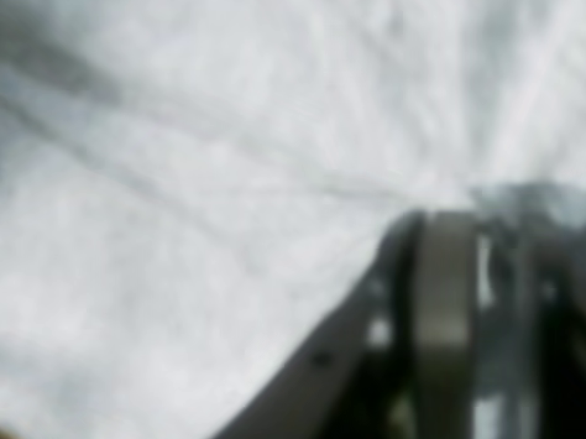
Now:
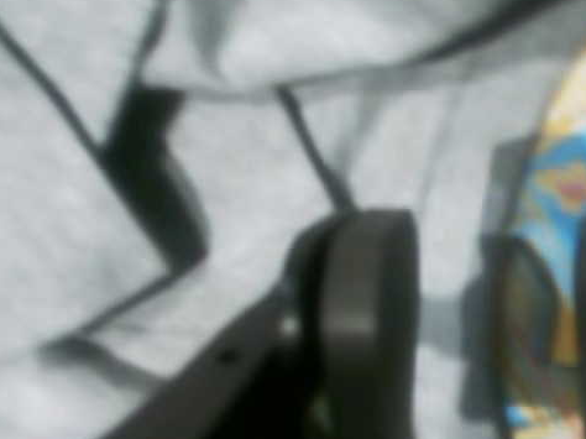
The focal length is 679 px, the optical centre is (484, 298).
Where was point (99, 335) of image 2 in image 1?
hidden
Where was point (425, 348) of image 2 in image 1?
out of view
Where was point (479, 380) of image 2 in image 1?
out of view
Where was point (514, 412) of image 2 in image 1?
out of view
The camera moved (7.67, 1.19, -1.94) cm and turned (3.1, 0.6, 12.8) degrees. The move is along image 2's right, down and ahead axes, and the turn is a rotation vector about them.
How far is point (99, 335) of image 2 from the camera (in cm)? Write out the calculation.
Same point in image 1: hidden, so can't triangulate
Depth ≈ 18.6 cm
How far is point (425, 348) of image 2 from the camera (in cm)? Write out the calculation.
Same point in image 1: out of view, so can't triangulate
Depth ≈ 18.5 cm
